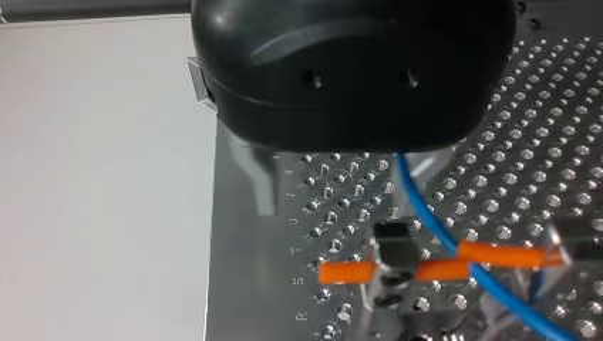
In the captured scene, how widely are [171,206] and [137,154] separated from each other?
0.062 meters

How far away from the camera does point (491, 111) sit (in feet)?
1.068

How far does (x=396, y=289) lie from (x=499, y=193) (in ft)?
0.802

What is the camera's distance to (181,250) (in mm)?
259

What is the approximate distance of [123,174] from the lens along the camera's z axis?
306 millimetres

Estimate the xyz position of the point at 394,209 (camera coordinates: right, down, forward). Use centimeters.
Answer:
(5.5, 1.6, 26.9)

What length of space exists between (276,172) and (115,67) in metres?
0.211

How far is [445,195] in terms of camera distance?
0.901 ft

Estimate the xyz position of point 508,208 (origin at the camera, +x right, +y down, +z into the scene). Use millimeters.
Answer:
(125, 15, 268)

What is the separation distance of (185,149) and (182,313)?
131mm

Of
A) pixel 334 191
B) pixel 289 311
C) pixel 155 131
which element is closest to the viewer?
pixel 289 311

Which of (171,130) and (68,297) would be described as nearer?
(68,297)

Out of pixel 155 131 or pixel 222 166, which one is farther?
pixel 155 131

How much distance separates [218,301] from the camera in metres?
0.231

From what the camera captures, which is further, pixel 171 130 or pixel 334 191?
pixel 171 130

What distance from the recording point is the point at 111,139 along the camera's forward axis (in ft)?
1.082

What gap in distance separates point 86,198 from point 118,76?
14.3 cm

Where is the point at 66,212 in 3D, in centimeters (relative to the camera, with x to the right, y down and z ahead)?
(-15.6, 1.9, 28.3)

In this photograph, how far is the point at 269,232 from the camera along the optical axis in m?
0.259

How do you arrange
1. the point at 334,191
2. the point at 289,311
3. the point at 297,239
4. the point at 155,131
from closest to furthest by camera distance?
1. the point at 289,311
2. the point at 297,239
3. the point at 334,191
4. the point at 155,131

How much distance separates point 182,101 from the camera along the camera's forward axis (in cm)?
35.9

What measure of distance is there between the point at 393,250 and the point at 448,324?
0.602ft

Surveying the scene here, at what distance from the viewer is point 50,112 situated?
1.153 ft
